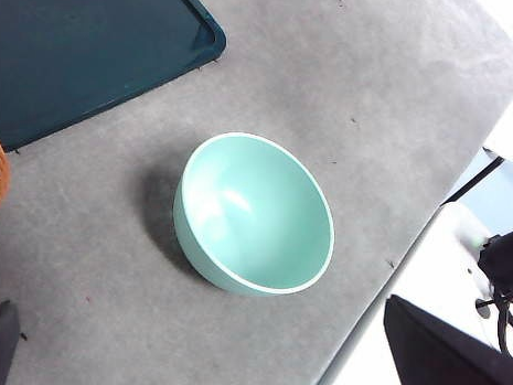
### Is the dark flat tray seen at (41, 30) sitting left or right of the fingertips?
left

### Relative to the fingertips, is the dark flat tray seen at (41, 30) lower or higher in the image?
higher

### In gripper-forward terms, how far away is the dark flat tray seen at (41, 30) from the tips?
0.305 m

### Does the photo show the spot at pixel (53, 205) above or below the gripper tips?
above

